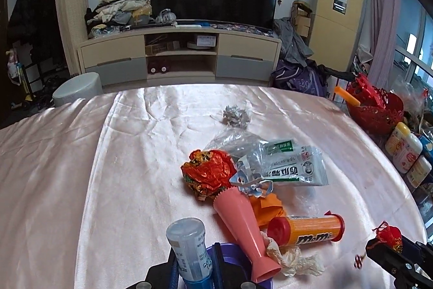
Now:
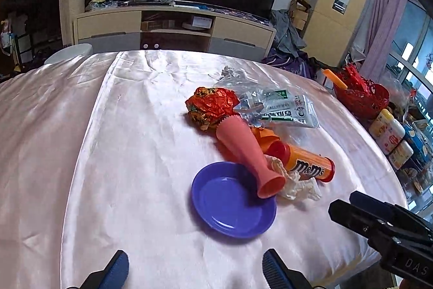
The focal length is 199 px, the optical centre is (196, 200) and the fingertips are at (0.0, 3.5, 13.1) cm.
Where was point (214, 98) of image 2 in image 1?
[209, 167]
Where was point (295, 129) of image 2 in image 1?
[301, 188]
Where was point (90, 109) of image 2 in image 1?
[87, 177]
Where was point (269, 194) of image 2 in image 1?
[265, 278]
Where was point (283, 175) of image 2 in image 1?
[279, 262]
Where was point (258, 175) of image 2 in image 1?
[253, 264]
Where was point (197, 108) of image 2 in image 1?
[192, 179]
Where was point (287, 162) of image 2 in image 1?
[288, 240]
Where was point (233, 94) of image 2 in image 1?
[229, 160]
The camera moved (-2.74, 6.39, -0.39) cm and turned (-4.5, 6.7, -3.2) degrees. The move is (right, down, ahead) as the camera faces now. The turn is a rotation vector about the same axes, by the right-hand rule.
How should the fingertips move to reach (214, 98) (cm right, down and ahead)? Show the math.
In image 1: (209, 167)
Lens distortion: too large to triangulate
Depth ≈ 19.6 cm
Right of the camera ≈ 1.9 cm
Down from the camera ≈ -11.1 cm
From the fingertips = (right, down, depth) - fingertips = (1.9, -11.1, 19.6) - (0.0, 3.5, 13.1) = (1.9, -14.6, 6.5) cm
Between the fingers? no
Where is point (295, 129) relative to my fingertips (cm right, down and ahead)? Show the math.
In image 1: (301, 188)
Lens distortion: too large to triangulate
Depth ≈ 21.0 cm
Right of the camera ≈ 12.0 cm
Down from the camera ≈ -8.6 cm
From the fingertips = (right, down, depth) - fingertips = (12.0, -8.6, 21.0) - (0.0, 3.5, 13.1) = (12.0, -12.1, 7.9) cm
Between the fingers? no
